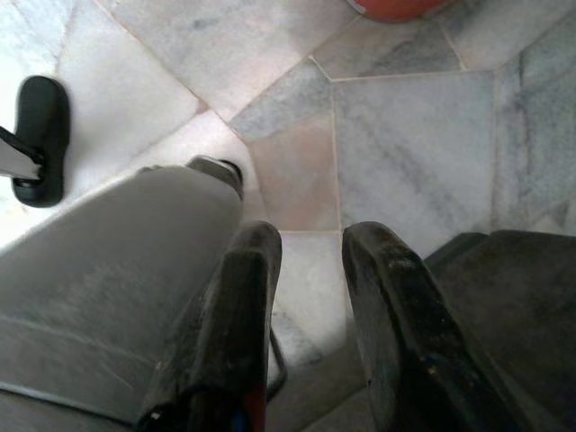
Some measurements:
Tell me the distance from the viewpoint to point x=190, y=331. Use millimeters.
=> Looks like 60 mm.
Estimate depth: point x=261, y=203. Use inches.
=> Maybe 24.3 in.
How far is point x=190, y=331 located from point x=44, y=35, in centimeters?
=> 64.6 cm or so.
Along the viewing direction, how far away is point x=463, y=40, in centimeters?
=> Maybe 60.0 cm.
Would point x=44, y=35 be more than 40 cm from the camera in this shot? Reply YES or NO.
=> YES
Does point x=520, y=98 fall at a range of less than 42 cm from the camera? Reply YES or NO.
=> NO
